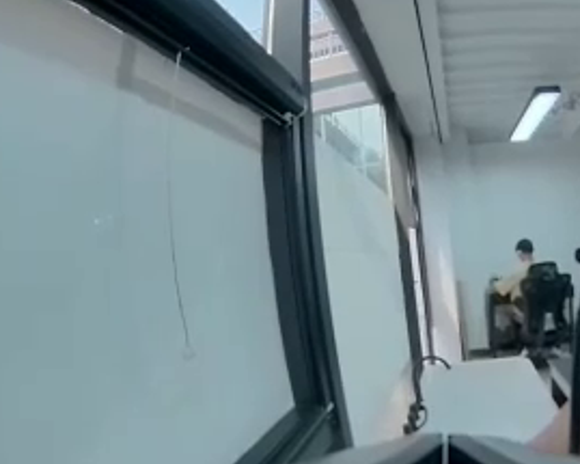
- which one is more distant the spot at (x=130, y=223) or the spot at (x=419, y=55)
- Measured from the camera, the farther of the spot at (x=130, y=223) and the spot at (x=419, y=55) is the spot at (x=419, y=55).
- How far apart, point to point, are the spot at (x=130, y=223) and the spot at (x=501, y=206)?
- In the real scene, the spot at (x=130, y=223) and the spot at (x=501, y=206) are separated by 327 centimeters, point to point.
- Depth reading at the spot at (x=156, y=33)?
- Measured from the camera, the spot at (x=156, y=33) is 45 centimeters away.
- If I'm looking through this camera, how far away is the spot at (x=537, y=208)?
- Seen from the camera, the spot at (x=537, y=208) lies at a depth of 260 centimeters.
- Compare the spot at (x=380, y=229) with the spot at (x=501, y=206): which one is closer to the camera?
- In this photo, of the spot at (x=380, y=229) and the spot at (x=501, y=206), the one closer to the camera is the spot at (x=380, y=229).
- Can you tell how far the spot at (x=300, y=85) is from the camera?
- The spot at (x=300, y=85) sits 78 centimeters from the camera.
